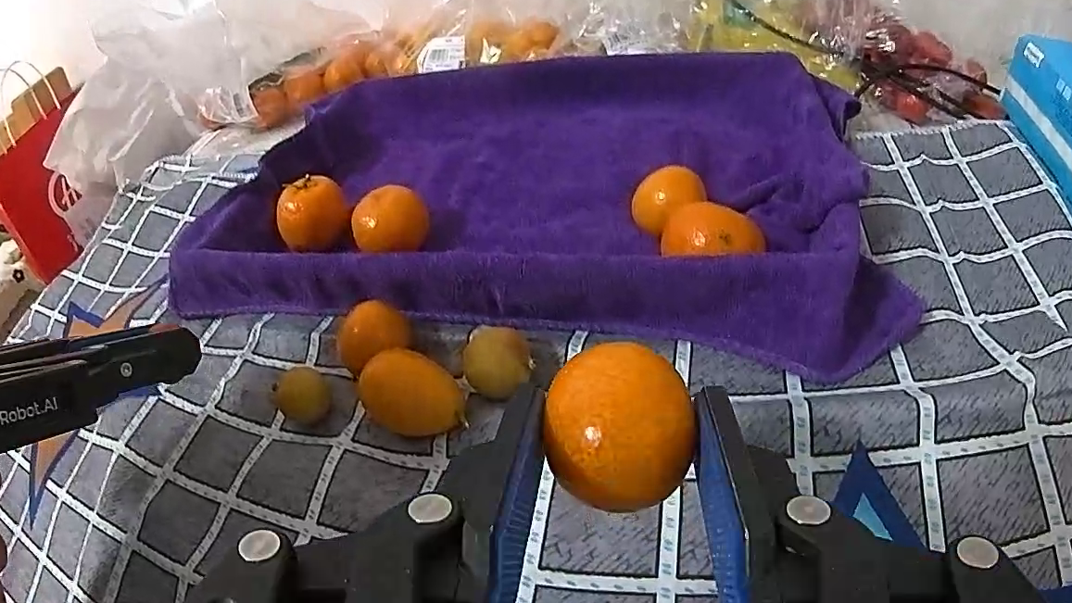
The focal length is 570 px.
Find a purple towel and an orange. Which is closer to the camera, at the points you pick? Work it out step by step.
Purple towel: at (534, 146), depth: about 34.8 cm
Orange: at (620, 425), depth: about 10.1 cm
Comparison: 10.1 < 34.8
Answer: orange
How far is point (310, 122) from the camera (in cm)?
32.8
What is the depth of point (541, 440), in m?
0.11
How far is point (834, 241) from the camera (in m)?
0.21
